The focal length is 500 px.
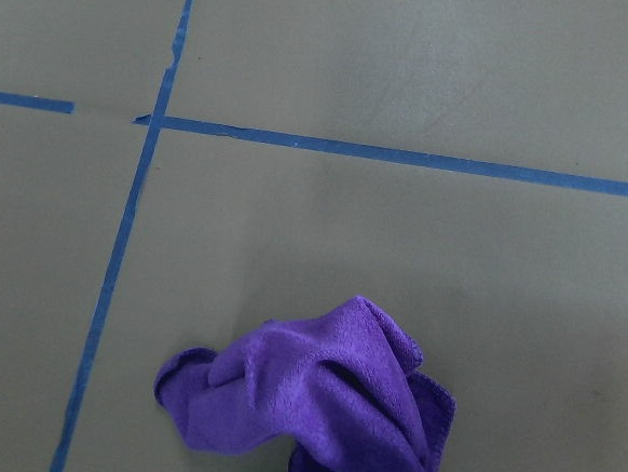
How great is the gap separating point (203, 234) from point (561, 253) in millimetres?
252

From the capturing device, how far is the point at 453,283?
0.34 meters

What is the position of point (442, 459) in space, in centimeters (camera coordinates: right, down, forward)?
(8.2, 14.2, 31.8)

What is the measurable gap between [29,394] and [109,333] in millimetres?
70

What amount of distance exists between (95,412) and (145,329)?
6.4 centimetres

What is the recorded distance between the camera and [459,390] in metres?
0.33

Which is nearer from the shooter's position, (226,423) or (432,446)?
(226,423)

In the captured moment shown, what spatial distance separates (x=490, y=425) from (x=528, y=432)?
2.3 centimetres

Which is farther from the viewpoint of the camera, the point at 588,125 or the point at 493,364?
the point at 588,125

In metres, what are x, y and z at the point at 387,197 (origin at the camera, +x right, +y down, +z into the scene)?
(0.053, -0.028, 0.358)

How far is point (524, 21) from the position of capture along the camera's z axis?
1.229ft

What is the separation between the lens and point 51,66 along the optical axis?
0.41 metres

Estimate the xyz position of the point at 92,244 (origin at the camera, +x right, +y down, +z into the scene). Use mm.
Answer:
(-166, 6, 376)

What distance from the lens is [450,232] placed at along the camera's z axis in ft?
1.14

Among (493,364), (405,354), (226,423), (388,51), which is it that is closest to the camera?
(226,423)

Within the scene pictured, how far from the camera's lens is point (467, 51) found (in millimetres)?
375

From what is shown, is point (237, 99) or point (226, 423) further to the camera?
point (237, 99)

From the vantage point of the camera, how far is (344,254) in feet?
1.16

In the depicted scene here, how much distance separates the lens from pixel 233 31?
1.315 feet

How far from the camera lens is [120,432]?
34.5 cm

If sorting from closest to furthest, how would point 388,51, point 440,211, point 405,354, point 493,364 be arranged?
point 405,354, point 493,364, point 440,211, point 388,51

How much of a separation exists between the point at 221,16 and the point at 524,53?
24.0 cm

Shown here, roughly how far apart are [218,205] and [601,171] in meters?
0.27
